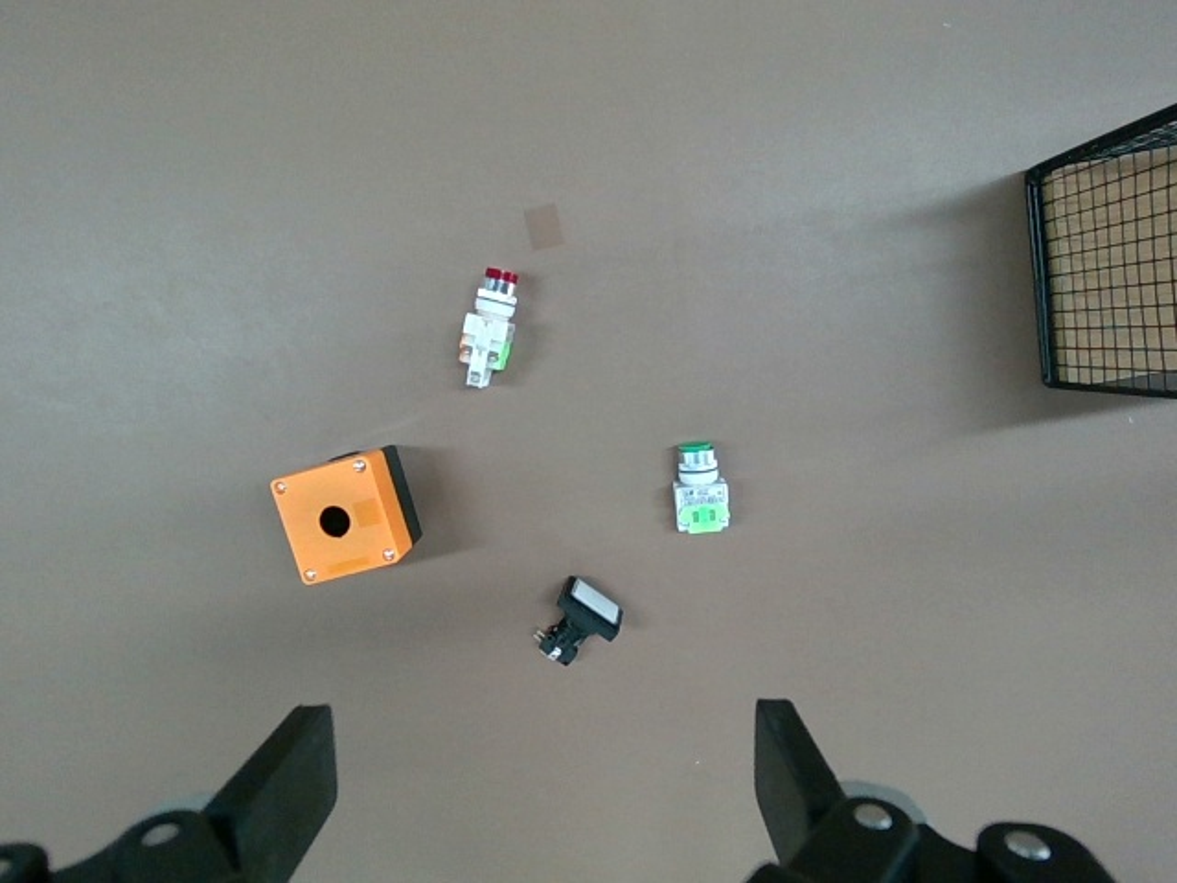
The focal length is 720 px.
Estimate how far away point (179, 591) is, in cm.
55.8
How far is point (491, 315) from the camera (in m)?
0.490
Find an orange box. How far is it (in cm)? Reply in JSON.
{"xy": [350, 514], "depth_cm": 47.4}
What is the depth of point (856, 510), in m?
0.537
